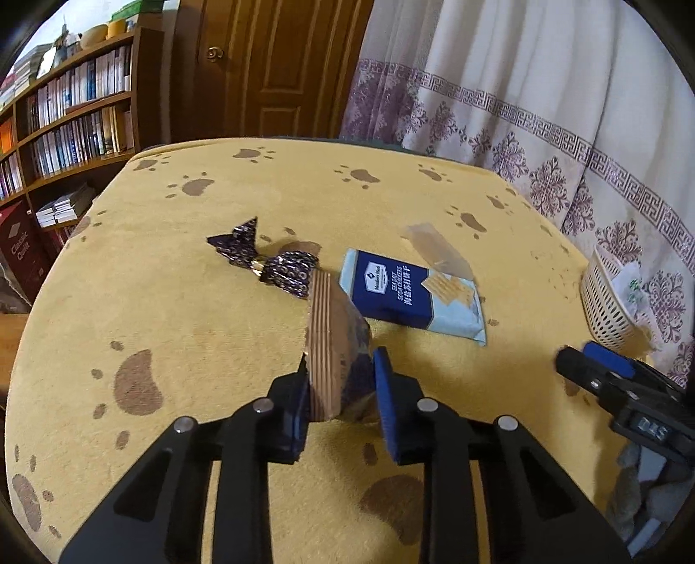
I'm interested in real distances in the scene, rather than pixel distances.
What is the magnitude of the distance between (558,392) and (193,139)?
140.0 cm

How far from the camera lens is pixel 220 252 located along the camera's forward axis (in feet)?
0.621

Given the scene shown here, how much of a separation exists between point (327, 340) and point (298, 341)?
0.212ft

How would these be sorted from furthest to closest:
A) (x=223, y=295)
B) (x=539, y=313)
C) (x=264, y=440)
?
(x=539, y=313) → (x=223, y=295) → (x=264, y=440)

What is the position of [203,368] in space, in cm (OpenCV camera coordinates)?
(-8.5, 4.9, 13.8)

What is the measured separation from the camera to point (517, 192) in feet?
1.656

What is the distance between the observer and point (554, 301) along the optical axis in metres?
0.258

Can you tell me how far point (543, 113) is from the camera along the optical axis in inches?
14.89

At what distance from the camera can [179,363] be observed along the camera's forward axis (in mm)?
136

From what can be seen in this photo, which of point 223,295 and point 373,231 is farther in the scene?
point 373,231

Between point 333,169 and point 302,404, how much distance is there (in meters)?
0.333

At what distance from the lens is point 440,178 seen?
41.8cm

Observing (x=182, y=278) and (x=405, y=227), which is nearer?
(x=182, y=278)

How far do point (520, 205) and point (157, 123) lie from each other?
1.331m

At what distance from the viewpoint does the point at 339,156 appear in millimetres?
387

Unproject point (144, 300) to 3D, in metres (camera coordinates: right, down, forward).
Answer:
(-0.148, 0.010, 0.156)

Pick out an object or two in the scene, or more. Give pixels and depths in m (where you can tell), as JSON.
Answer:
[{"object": "yellow paw-print tablecloth", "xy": [174, 313], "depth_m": 0.157}, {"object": "white plastic lattice basket", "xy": [606, 304]}, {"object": "brown wooden door", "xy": [269, 65], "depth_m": 0.798}, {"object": "clear empty-looking wrapper", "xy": [439, 252]}, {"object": "crinkly brown foil snack packet", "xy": [335, 347], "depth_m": 0.106}, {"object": "wooden bookshelf", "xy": [74, 117]}]

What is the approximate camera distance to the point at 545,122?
0.385 m
